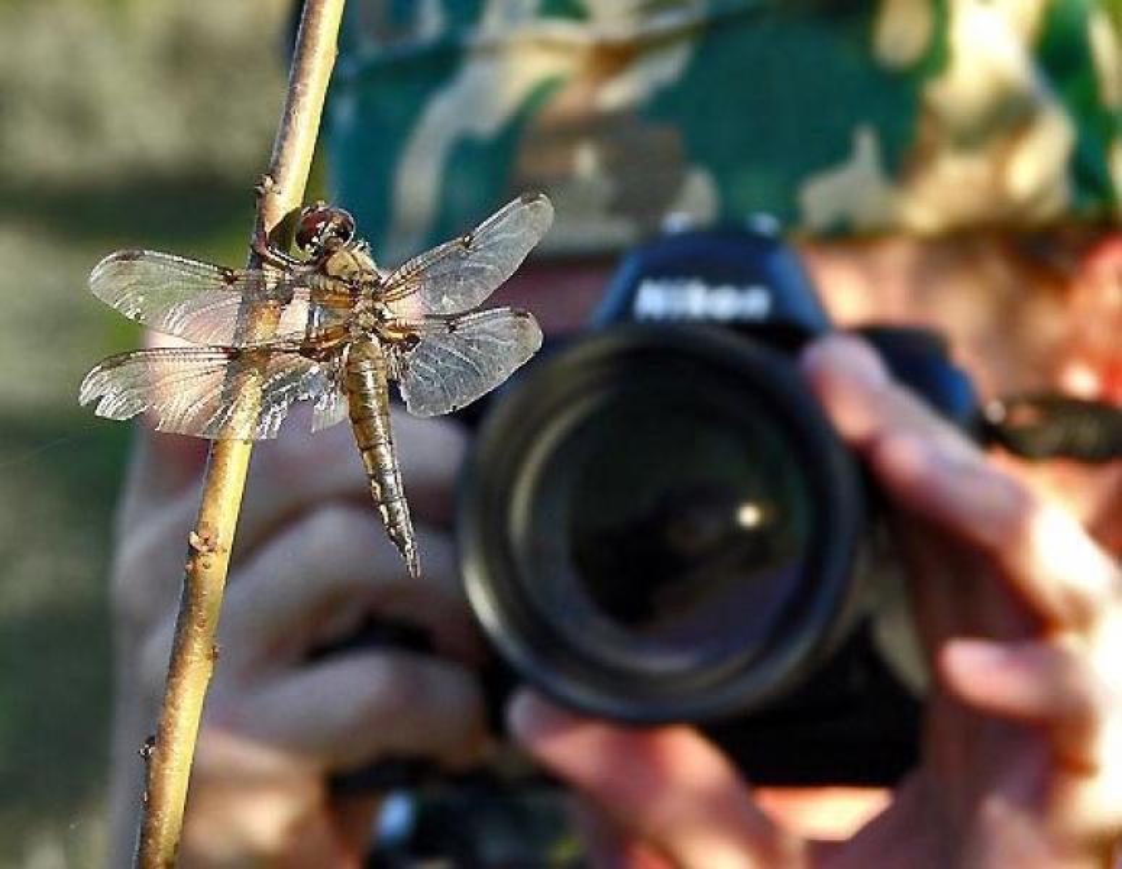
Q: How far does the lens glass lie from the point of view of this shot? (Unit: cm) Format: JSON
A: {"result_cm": 73.1}
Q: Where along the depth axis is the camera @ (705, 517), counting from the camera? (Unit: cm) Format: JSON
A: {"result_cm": 72.6}
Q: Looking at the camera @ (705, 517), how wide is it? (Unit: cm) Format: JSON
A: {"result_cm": 12.6}
